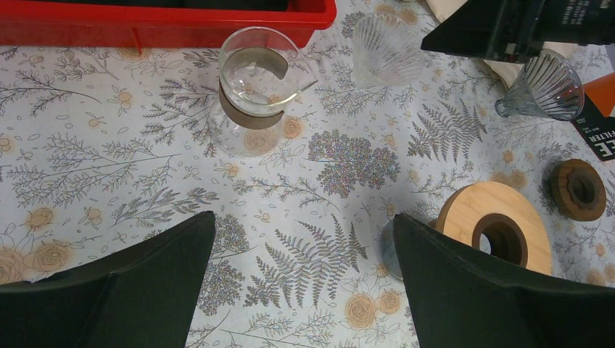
Does pixel column 375, row 41 lie beyond 80 cm of the camera? Yes or no?
no

Let me know the depth of pixel column 384, row 286.
38.5 cm

Does pixel column 531, row 31 lie farther from the camera than pixel column 128, row 141? Yes or no?
no

I'd like the distance from the camera to pixel column 436, row 96.
47.4 cm

When you look at this picture and think about how far things are from the camera, which would you say is nearer, pixel column 191, row 253 or pixel column 518, row 13?
pixel column 191, row 253

what's the real distance pixel column 531, row 31 to pixel column 384, row 286
30.5 cm

